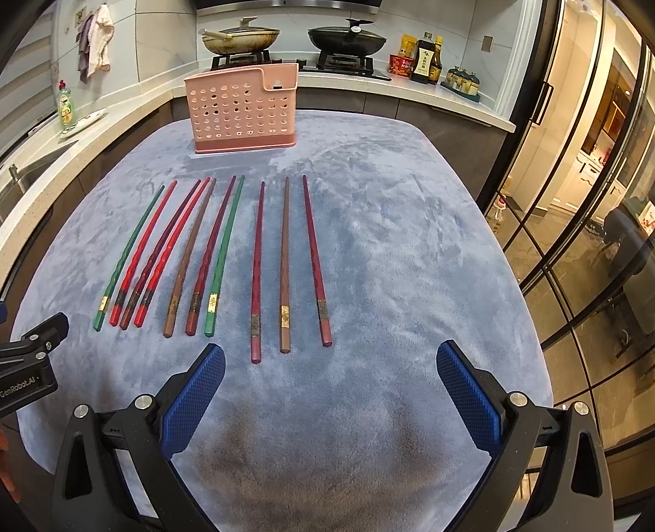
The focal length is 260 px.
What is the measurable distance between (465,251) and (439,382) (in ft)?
0.545

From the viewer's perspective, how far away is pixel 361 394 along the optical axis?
17.2 centimetres

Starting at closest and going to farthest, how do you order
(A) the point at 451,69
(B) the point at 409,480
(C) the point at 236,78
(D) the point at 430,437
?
(B) the point at 409,480
(D) the point at 430,437
(C) the point at 236,78
(A) the point at 451,69

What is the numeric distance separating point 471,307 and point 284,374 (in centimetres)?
18.5

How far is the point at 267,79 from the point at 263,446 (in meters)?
0.496

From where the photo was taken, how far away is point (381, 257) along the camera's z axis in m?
0.259

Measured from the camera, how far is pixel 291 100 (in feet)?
1.161

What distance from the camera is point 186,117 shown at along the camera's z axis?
72.9 centimetres

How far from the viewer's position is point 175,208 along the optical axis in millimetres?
296

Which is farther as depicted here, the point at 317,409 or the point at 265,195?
the point at 265,195

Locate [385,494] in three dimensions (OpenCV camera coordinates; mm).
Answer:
(38, 154, 122)

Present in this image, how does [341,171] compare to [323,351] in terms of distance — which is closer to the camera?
[323,351]

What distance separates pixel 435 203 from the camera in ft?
1.099

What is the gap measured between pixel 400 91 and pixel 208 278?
0.851 metres

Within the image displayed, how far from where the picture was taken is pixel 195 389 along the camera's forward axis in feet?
0.262

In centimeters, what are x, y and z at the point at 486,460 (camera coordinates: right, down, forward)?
(12.4, 15.1, 13.2)

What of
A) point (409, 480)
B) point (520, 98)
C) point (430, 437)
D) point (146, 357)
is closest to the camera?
point (409, 480)

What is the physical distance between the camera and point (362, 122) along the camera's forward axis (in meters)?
0.528

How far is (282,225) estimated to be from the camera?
0.281 metres

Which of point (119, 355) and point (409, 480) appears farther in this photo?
point (119, 355)

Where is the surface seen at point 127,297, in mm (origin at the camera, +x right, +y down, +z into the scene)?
(-204, 31, 207)

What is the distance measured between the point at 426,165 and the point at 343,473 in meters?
0.452

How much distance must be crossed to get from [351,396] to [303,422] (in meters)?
0.039
